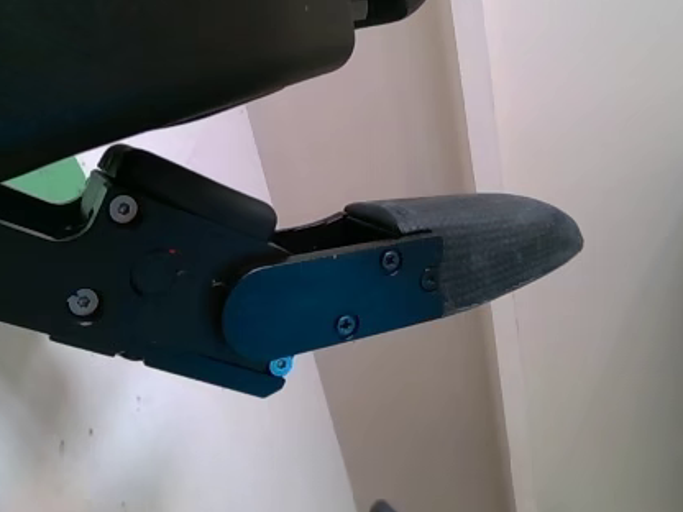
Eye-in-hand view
Give me the direct distance from the spot at pixel (657, 430) to the spot at pixel (362, 118).
Options: 56 centimetres | 81 centimetres
Answer: 56 centimetres
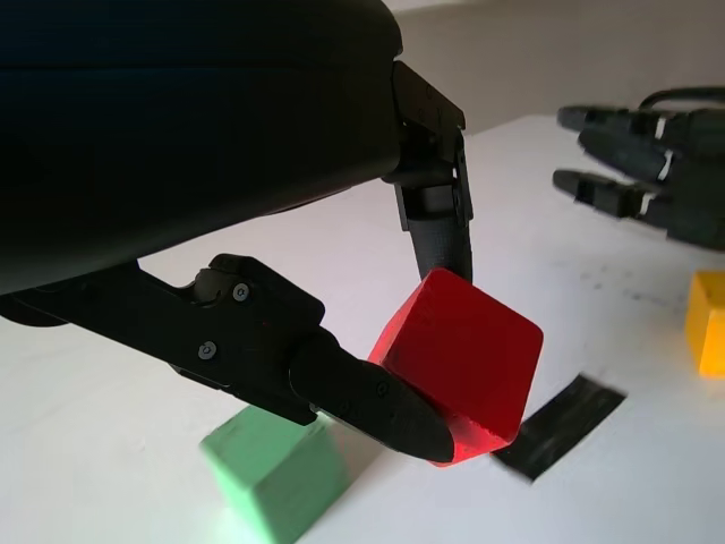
Give me the direct distance from the spot at pixel (553, 406) to the spot at pixel (570, 351).
Options: 9 centimetres | 2 centimetres | 16 centimetres | 4 centimetres
Answer: 4 centimetres
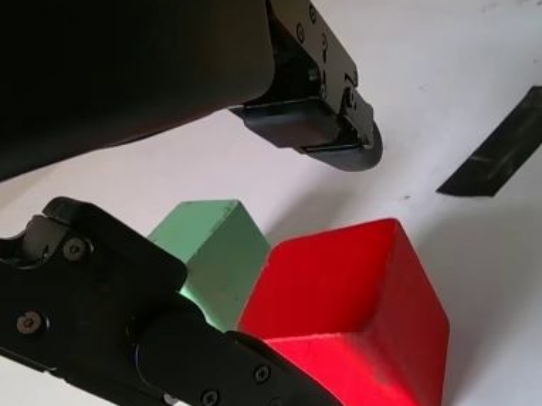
Give me the direct distance from the spot at pixel (325, 209) to the spot at pixel (456, 263).
Options: 8 centimetres | 17 centimetres | 83 centimetres | 38 centimetres
Answer: 8 centimetres
